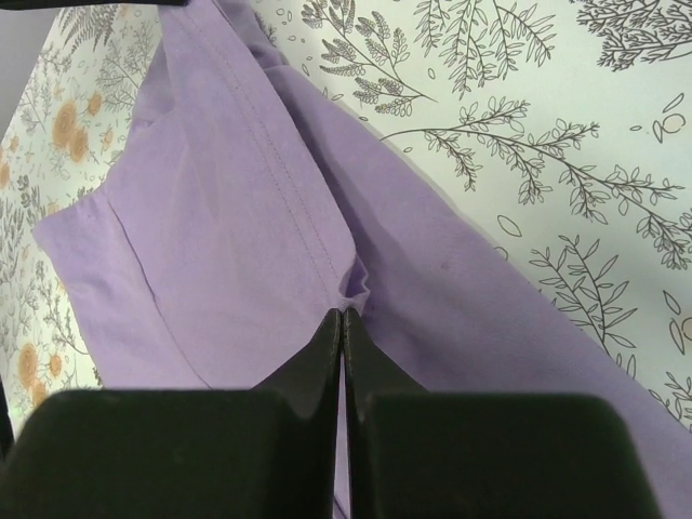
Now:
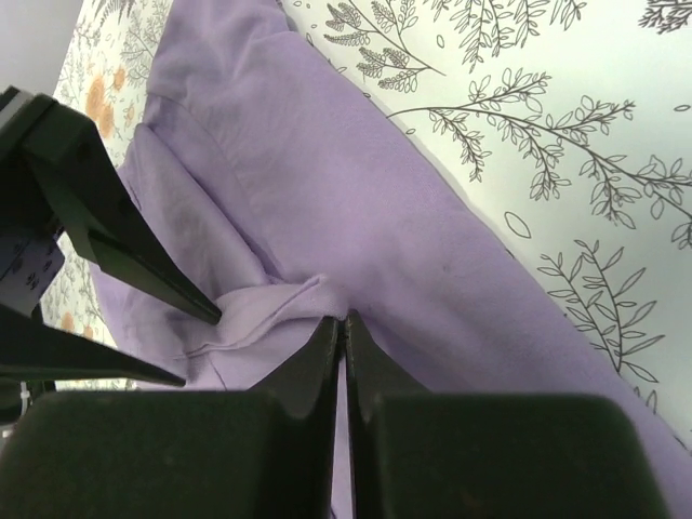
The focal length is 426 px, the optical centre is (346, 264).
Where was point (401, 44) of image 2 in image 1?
[395, 76]
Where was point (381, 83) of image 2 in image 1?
[377, 109]
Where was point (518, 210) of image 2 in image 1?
[509, 213]
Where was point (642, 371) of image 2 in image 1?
[622, 339]
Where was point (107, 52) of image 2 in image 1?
[80, 78]
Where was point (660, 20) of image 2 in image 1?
[613, 61]
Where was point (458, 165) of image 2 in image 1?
[453, 178]
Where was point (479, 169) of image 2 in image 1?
[472, 180]
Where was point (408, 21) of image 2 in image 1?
[400, 56]
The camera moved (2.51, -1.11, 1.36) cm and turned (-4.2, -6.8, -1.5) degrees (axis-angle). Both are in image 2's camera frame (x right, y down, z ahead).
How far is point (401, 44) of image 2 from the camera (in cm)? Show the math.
In image 1: (395, 76)
Lens distortion: small
With the camera's turn undone = (395, 76) rotated by (4.2, 6.8, 1.5) degrees = (456, 35)
Disparity in x = 456 − 401 = 55 px
Pixels from centre = 456 − 346 = 110 px
Depth = (focal length × move right − pixels from centre × move ahead) / disparity = (426 × 2.51 − 110 × 1.36) / 55 = (1069.26 − 149.6) / 55 = 919.66 / 55 = 16.7 cm
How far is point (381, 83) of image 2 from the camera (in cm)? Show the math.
In image 1: (377, 109)
Lens distortion: small
With the camera's turn undone = (377, 109) rotated by (4.2, 6.8, 1.5) degrees = (435, 71)
Disparity in x = 435 − 381 = 54 px
Pixels from centre = 435 − 346 = 89 px
Depth = (focal length × move right − pixels from centre × move ahead) / disparity = (426 × 2.51 − 89 × 1.36) / 54 = (1069.26 − 121.04) / 54 = 948.22 / 54 = 17.6 cm
